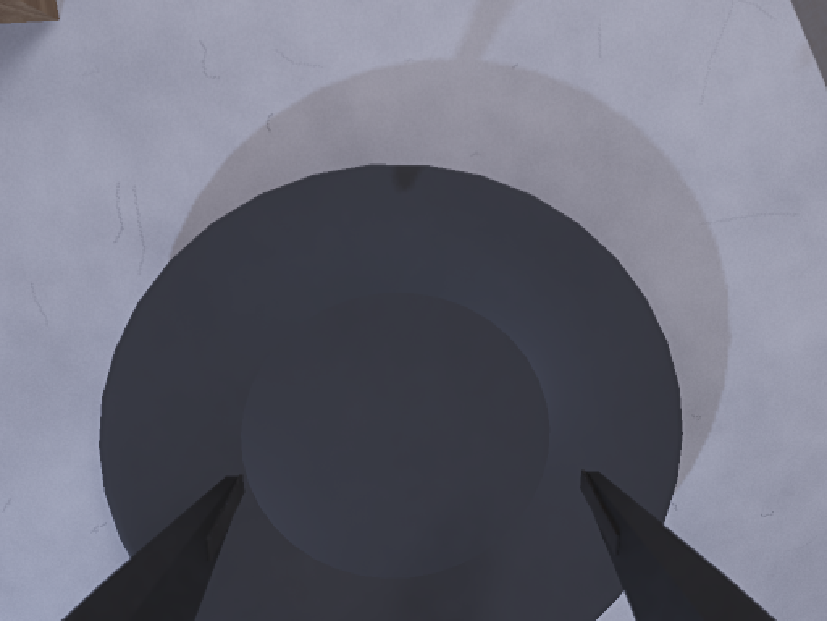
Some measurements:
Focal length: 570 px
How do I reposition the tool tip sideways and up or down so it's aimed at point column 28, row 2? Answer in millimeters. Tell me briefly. Shift 111 millimetres to the left and 126 millimetres up.
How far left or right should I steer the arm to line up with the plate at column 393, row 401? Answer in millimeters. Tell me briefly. Maybe 7 millimetres to the left.
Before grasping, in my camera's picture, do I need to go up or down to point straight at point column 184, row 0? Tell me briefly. Go up.
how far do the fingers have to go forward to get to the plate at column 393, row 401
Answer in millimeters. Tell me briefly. 59 millimetres in the pointing direction.
